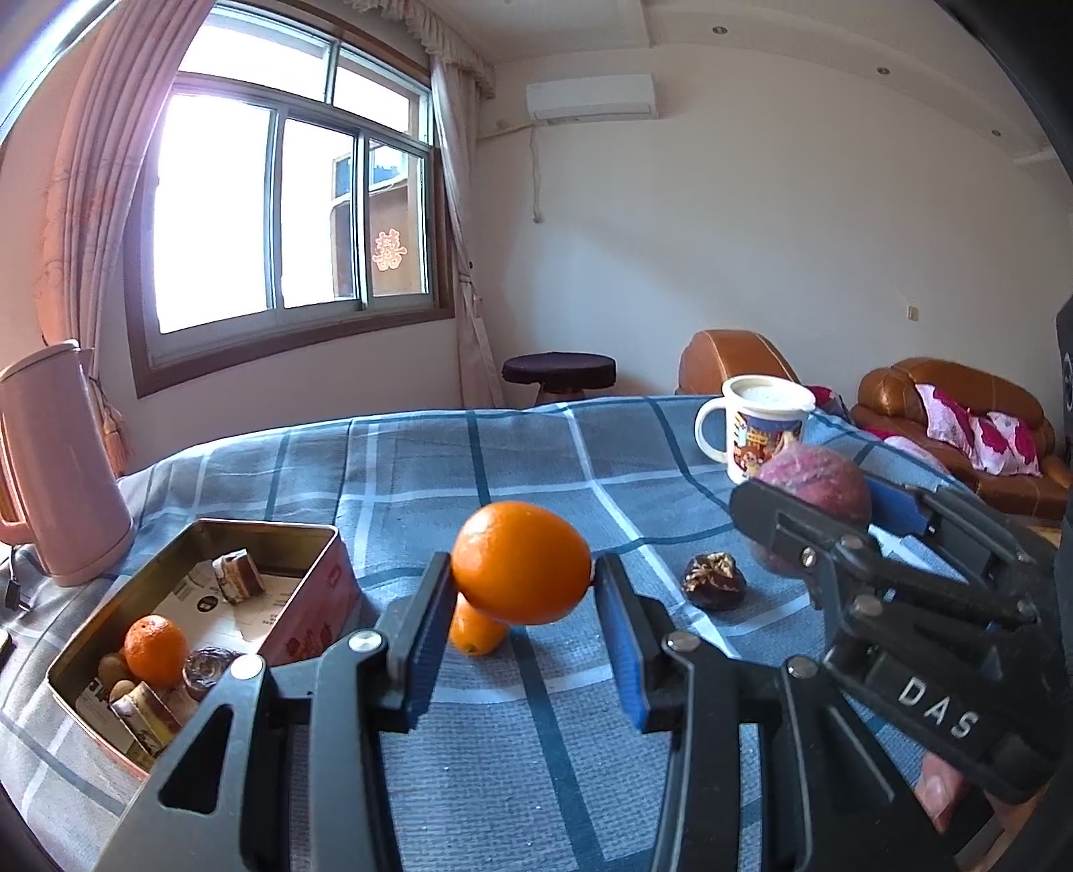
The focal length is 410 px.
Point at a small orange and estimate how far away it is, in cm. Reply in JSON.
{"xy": [520, 564], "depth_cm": 10.1}
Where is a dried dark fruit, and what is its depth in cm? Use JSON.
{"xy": [713, 582], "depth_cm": 21.9}
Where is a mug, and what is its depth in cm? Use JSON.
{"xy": [769, 410], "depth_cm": 32.0}
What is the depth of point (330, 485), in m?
0.35
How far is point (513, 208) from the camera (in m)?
2.25
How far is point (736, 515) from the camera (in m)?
0.12
